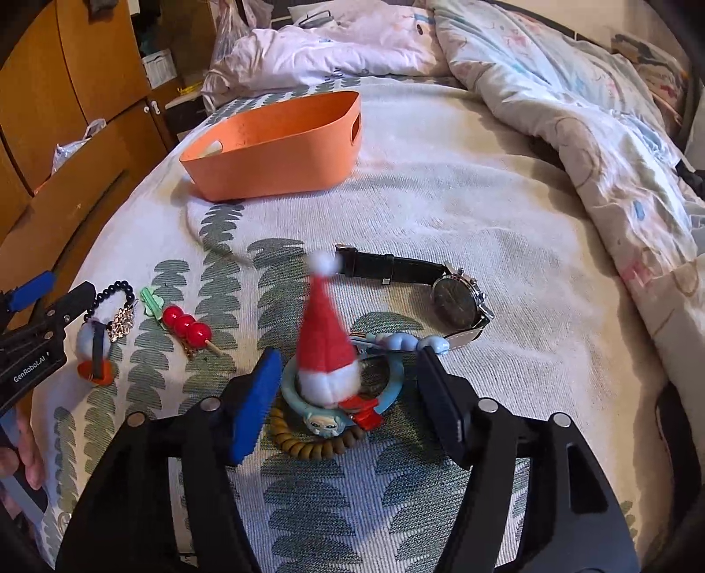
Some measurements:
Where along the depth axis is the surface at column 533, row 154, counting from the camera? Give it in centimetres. 28.3 cm
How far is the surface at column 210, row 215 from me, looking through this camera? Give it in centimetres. 25.1 cm
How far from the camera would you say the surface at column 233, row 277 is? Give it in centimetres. 20.9 cm
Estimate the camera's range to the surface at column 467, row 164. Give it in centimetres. 25.1 cm
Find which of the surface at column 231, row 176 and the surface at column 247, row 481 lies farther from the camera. the surface at column 231, row 176
